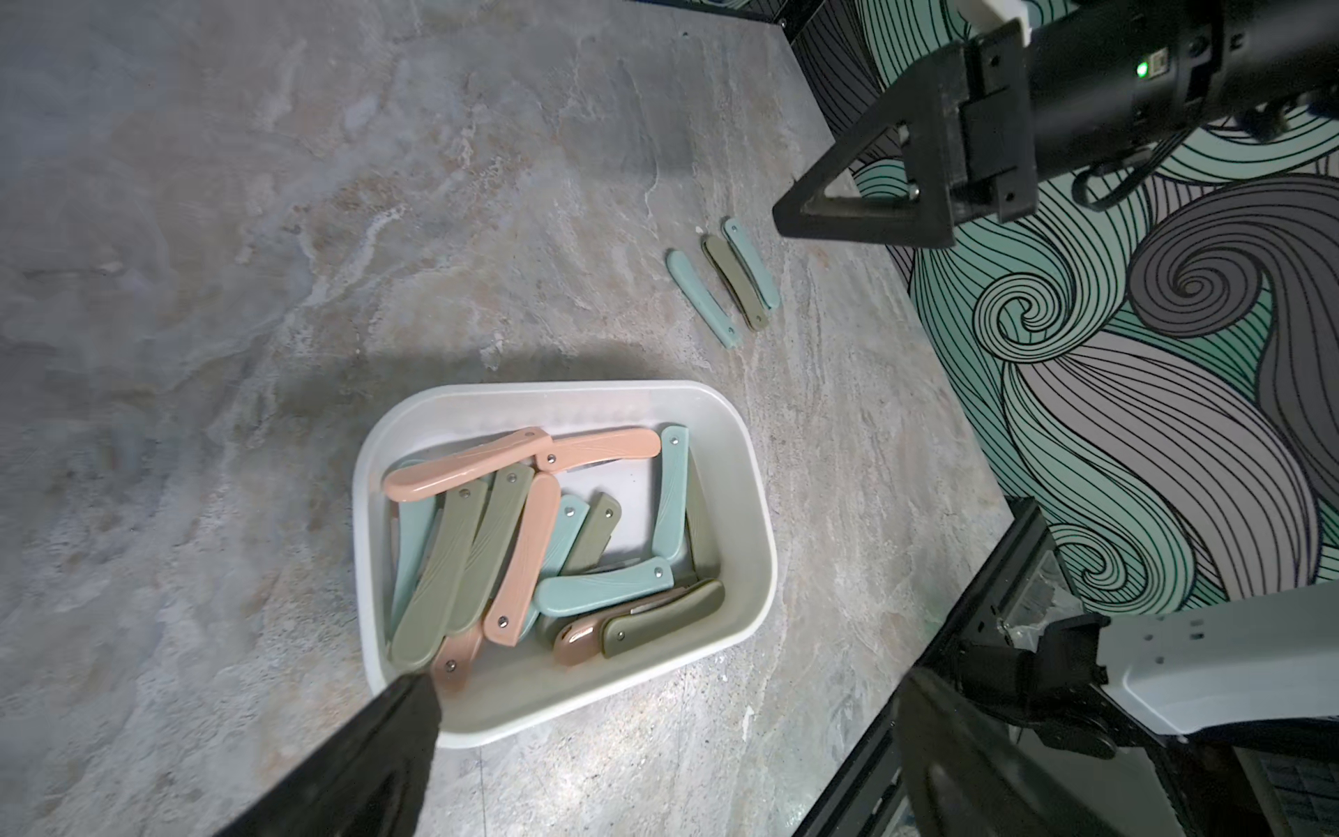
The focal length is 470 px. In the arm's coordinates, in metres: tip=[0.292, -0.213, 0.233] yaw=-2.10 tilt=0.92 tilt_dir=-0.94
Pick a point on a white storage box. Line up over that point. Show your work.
White storage box: at (523, 690)
Going straight down, the gripper lands at: (493, 639)
Error right in the picture ≈ 0.016 m
Error up in the picture ≈ -0.023 m
Picture right, in the arm's axes = (cos(yaw), sin(yaw)) = (cos(-2.10), sin(-2.10)) = (-0.505, -0.863)
Picture up, in the arm's axes = (-sin(yaw), cos(yaw)) = (0.863, -0.505)
Move = error right × picture right + error up × picture up = 0.016 × (-0.505, -0.863) + (-0.023) × (0.863, -0.505) = (-0.028, -0.002) m
Target = tip + move = (0.292, -0.213) + (-0.028, -0.002) = (0.264, -0.215) m
Length of the move = √((-0.028)² + (-0.002)²) = 0.028 m
Lined up to begin with (within 0.02 m)? 0.028 ≥ 0.02, so no
